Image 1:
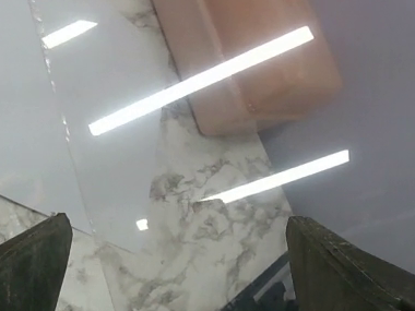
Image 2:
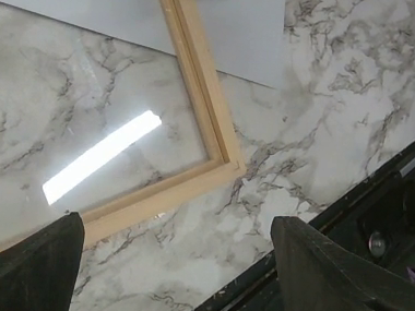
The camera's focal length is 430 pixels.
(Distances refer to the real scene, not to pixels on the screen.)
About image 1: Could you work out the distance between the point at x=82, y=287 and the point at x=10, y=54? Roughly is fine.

about 29 centimetres

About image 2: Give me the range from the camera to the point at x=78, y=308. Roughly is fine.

about 30 centimetres

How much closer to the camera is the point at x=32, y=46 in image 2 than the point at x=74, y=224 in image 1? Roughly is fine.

20 centimetres

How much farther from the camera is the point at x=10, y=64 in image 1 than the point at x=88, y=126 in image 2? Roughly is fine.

19 centimetres

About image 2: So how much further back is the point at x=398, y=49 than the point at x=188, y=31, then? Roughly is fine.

about 22 centimetres

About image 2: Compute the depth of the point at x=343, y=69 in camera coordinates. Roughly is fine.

about 50 centimetres

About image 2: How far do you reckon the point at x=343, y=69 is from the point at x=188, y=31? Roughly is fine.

about 22 centimetres

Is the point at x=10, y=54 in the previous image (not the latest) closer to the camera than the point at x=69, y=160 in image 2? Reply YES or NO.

NO

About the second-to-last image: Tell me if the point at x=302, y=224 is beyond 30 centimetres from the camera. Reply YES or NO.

NO

